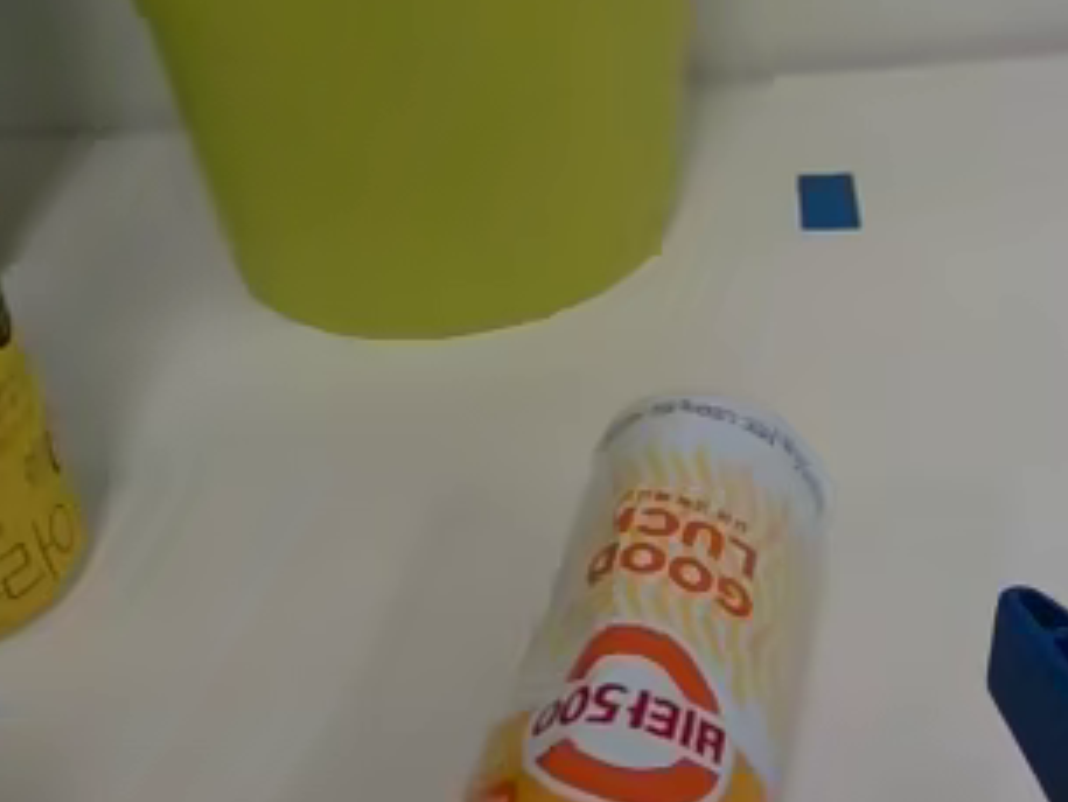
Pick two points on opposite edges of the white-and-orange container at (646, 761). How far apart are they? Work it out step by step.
Actual size ≈ 4.6 cm
Edge pixels: (506, 718), (773, 801)
Size in pixels = √((773 - 506)² + (801 - 718)²) = 280 px
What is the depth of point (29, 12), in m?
0.570
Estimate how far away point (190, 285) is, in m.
0.469
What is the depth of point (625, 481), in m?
0.274
